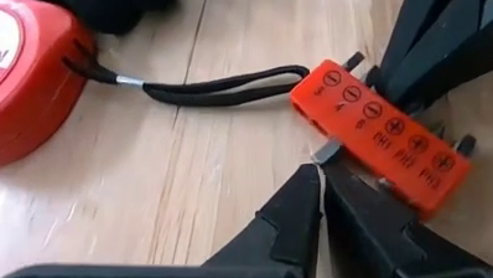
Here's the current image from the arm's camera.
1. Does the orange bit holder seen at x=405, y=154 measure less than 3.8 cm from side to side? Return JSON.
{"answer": true}
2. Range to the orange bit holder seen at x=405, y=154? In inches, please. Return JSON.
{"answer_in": 3.9}
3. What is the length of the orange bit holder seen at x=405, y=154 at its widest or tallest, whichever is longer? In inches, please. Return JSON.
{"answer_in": 1.9}
